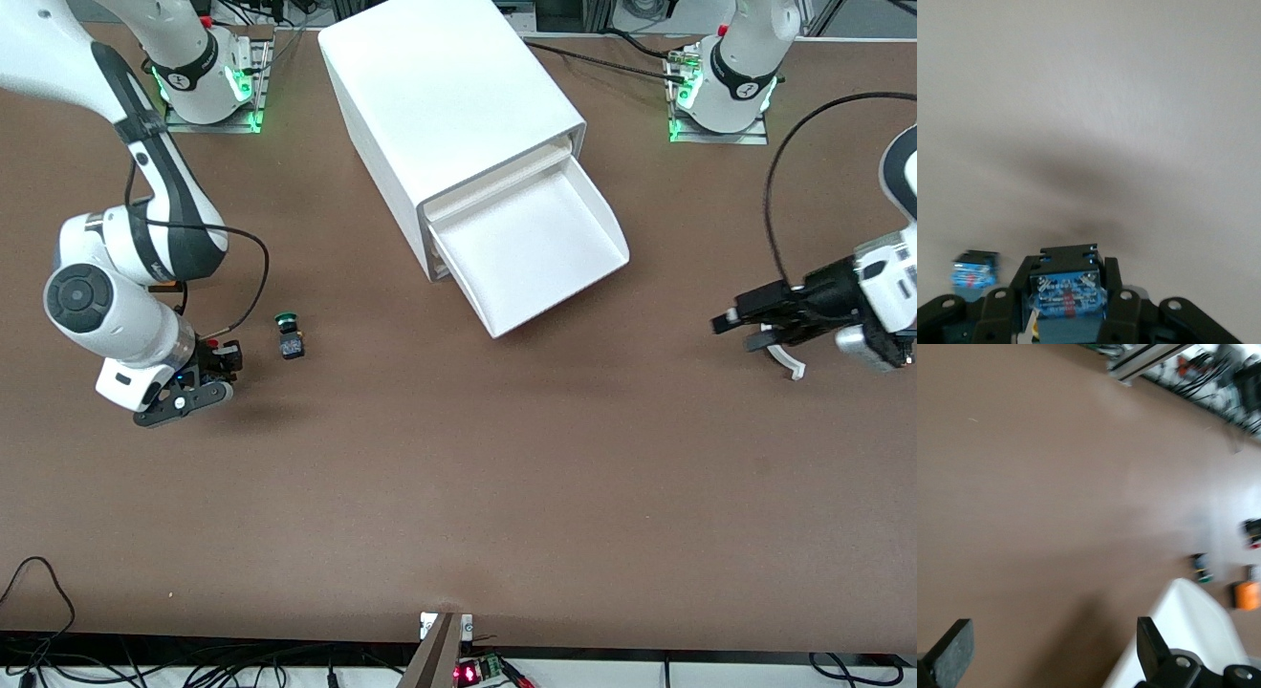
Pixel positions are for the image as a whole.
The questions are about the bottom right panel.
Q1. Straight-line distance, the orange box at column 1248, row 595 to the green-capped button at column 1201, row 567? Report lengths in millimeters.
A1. about 250 millimeters

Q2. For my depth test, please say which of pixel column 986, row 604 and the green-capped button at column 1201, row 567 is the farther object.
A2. the green-capped button at column 1201, row 567

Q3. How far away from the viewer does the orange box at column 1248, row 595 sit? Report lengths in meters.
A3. about 0.895 meters

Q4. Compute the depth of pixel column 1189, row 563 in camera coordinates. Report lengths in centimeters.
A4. about 76.6 centimeters

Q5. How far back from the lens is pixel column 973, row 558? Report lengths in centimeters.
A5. about 37.3 centimeters

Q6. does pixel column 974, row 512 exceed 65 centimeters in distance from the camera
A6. no

